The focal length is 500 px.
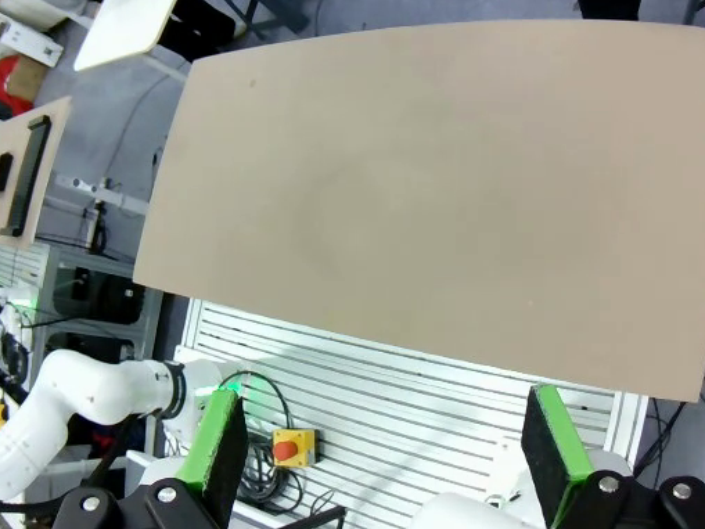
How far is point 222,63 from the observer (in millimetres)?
1153

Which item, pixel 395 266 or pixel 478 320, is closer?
pixel 478 320

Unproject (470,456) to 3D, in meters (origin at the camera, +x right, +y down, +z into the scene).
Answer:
(0.208, 0.343, 0.833)

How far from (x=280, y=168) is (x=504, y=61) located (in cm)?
47.8

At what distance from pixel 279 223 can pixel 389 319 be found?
0.999 ft

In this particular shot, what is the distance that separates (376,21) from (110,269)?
1.636 m

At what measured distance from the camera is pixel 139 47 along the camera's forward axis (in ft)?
4.600

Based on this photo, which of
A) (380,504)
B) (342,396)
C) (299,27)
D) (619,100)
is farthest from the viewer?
(299,27)

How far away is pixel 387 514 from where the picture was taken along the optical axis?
886mm

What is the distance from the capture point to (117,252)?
2897mm

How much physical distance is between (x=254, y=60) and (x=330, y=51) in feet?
0.714

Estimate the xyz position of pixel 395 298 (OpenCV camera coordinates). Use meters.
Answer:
(0.070, 0.055, 0.811)

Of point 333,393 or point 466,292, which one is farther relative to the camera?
point 333,393

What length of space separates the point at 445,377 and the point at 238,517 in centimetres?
55.0

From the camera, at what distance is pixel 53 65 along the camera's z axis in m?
4.035

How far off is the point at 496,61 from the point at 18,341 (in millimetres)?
2036

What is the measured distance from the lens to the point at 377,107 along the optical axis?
0.899m

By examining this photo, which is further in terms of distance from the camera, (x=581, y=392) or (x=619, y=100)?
(x=581, y=392)

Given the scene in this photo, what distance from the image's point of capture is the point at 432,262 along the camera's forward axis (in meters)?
0.790

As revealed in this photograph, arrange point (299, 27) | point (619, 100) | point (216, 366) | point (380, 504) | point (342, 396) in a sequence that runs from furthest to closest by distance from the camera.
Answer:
point (299, 27)
point (216, 366)
point (342, 396)
point (380, 504)
point (619, 100)

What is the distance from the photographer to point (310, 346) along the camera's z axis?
1.039 metres

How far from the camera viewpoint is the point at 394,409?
921 mm

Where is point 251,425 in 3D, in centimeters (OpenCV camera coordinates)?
(-23.0, 36.3, 107.6)
